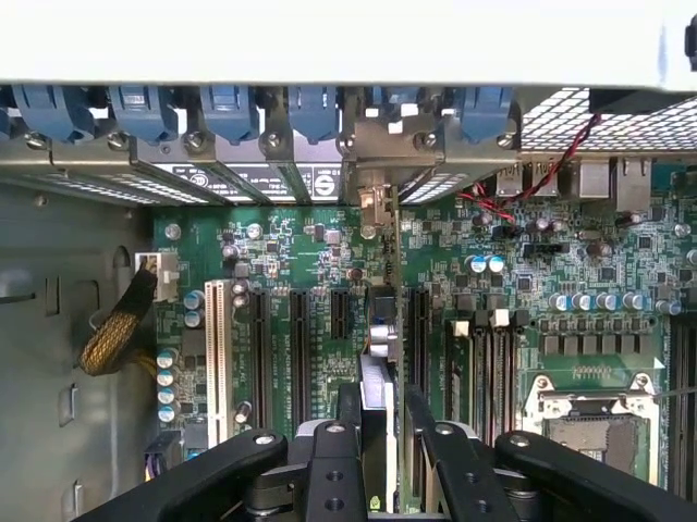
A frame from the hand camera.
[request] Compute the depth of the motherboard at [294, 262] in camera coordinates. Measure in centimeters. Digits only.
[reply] 22
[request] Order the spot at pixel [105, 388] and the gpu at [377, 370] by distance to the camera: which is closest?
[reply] gpu at [377, 370]
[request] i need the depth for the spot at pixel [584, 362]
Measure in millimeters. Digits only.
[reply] 228
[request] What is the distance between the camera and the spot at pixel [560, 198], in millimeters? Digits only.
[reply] 213
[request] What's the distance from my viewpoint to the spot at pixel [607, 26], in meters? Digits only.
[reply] 0.07
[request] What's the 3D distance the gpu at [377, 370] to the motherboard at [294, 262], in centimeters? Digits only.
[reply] 9
